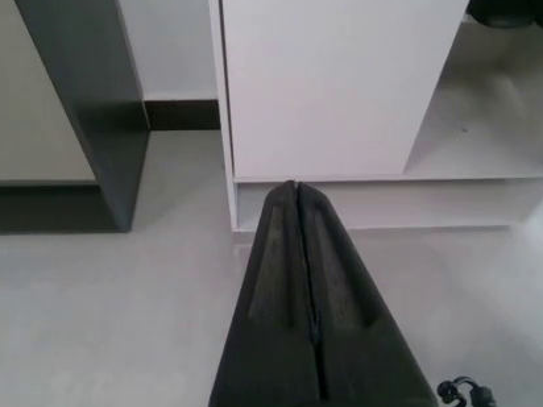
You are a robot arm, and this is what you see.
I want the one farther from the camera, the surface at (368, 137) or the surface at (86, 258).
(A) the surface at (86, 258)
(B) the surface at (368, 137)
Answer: (A) the surface at (86, 258)
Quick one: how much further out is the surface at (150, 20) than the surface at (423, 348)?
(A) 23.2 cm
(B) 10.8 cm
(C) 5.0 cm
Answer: (B) 10.8 cm
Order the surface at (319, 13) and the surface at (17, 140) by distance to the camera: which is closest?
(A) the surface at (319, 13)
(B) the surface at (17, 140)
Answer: (A) the surface at (319, 13)
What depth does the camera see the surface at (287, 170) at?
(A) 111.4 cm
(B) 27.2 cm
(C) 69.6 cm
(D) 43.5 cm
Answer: (C) 69.6 cm
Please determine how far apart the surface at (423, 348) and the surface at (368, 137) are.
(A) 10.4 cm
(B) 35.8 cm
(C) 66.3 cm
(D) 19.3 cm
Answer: (B) 35.8 cm
